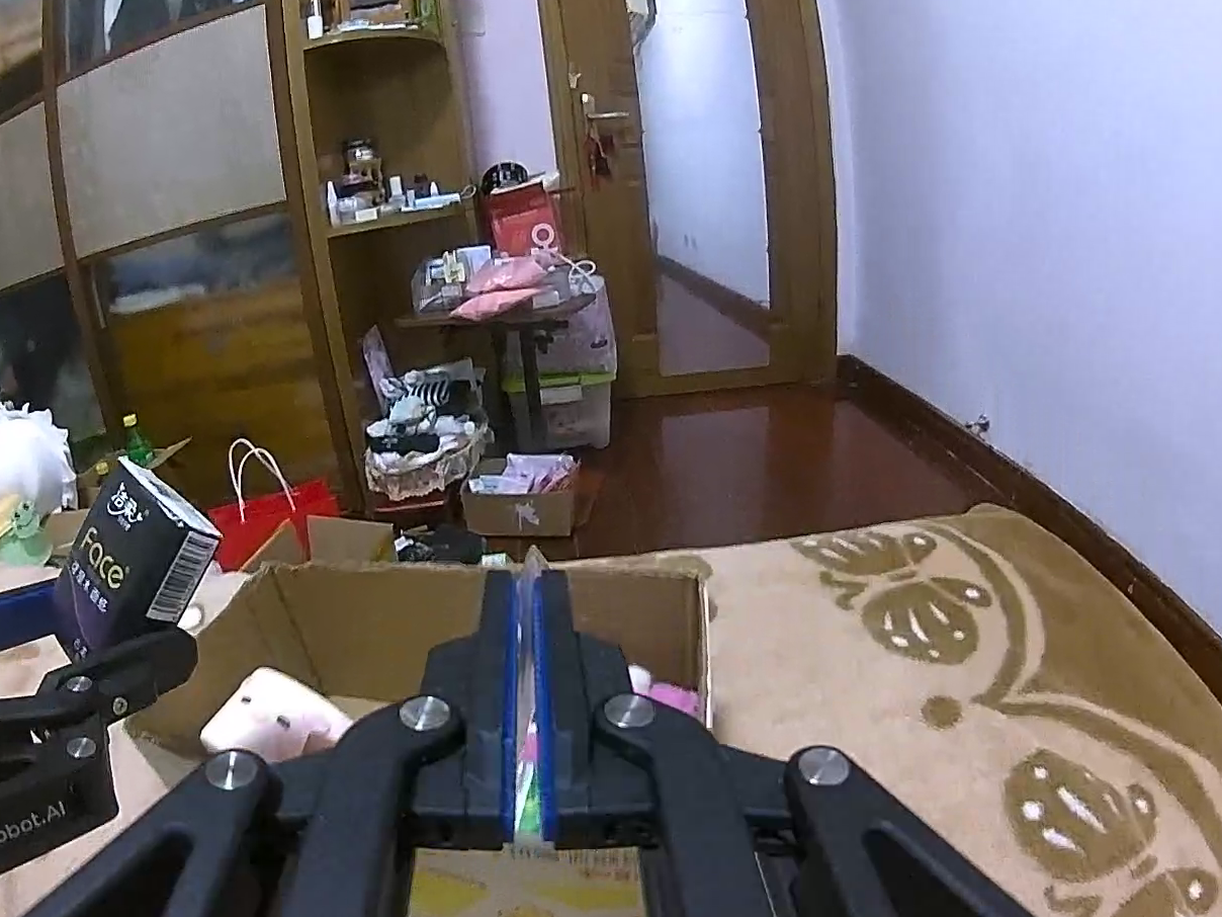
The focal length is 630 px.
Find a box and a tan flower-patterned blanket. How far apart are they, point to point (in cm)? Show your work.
Box: pixel (538, 512), depth ≈ 130.9 cm
Tan flower-patterned blanket: pixel (960, 653), depth ≈ 31.0 cm
Gap across the image ≈ 25.0 cm
Depth gap = 130.9 − 31.0 = 99.9 cm
Total distance = √(gap across the image² + depth gap²) = √(25.0² + 99.9²) = 103.0 cm
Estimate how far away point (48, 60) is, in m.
1.055
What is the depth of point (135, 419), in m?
1.177
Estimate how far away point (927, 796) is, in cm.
22.5
